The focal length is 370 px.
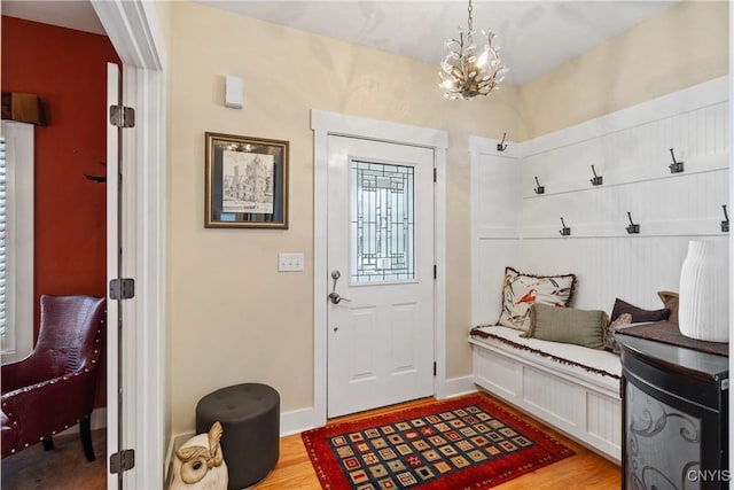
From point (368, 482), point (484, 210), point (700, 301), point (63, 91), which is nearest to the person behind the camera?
point (700, 301)

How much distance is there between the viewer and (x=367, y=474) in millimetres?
2014

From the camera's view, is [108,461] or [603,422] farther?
[603,422]

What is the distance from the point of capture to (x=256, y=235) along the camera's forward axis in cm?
238

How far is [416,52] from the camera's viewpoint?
279 cm

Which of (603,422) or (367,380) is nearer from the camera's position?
(603,422)

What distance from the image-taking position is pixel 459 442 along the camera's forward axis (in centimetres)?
231

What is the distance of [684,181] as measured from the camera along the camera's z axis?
87.3 inches

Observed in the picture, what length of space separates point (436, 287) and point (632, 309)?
1.29 metres

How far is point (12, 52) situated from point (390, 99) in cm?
240

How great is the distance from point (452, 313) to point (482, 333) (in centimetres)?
27

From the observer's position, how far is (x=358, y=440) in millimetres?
2344

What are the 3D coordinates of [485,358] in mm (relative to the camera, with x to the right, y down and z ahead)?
(952, 911, 2965)

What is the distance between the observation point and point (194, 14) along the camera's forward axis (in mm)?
2244

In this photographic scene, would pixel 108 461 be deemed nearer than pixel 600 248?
Yes

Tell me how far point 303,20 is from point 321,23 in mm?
121

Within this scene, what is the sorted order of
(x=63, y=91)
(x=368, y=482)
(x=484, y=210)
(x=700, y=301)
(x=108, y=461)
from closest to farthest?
(x=700, y=301)
(x=108, y=461)
(x=368, y=482)
(x=63, y=91)
(x=484, y=210)

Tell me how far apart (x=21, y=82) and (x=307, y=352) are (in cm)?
246

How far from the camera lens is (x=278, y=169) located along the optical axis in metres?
2.44

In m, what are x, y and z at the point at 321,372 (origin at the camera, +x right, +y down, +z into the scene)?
(-0.31, 0.88, 2.55)

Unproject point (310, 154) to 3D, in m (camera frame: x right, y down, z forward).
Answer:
(-0.39, -0.62, 2.53)

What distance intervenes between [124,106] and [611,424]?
2938 millimetres

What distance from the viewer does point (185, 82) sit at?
2215 mm
